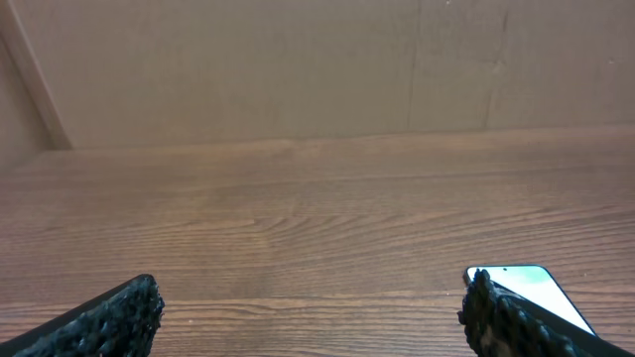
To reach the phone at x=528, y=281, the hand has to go right.
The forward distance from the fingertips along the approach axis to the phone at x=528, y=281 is 149 mm.
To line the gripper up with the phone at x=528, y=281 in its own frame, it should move 190 mm right and 137 mm down.
